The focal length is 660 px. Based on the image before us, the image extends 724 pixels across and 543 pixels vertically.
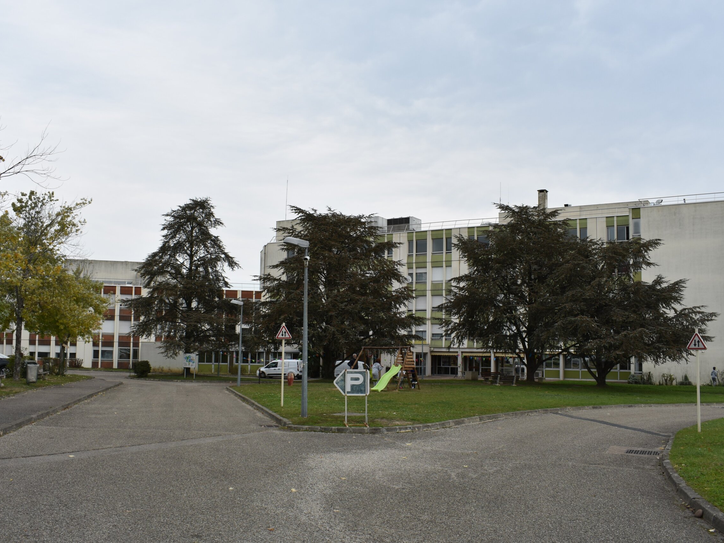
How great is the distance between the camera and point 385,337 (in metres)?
45.6

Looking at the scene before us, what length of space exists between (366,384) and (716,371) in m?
46.6

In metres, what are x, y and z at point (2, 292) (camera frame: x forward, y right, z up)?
(30.82, -16.68, -0.95)

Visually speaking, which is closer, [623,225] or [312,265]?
[312,265]

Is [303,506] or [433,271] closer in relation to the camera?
[303,506]

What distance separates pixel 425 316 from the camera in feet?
223

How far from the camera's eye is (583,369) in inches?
2410

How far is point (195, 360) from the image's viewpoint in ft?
168

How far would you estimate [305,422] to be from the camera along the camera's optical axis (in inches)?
679

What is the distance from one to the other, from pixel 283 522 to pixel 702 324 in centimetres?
4234

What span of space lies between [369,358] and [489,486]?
3053 centimetres

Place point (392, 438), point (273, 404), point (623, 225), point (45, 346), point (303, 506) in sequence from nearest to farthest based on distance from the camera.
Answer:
point (303, 506) → point (392, 438) → point (273, 404) → point (623, 225) → point (45, 346)

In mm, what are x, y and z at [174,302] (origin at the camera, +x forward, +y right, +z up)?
(53363, -15069, -2529)

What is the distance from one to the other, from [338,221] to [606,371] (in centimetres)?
2120

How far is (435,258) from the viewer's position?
68.7m

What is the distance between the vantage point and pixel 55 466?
10210 mm

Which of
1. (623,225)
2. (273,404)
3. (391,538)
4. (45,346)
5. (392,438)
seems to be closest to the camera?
(391,538)

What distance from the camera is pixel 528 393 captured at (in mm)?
33904

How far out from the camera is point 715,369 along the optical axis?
53.7 meters

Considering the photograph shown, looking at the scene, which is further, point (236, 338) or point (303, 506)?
point (236, 338)

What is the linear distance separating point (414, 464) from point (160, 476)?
420 centimetres

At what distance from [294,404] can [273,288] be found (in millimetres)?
26046

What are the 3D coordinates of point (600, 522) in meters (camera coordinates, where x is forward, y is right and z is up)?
(7.34, 2.66, -2.81)
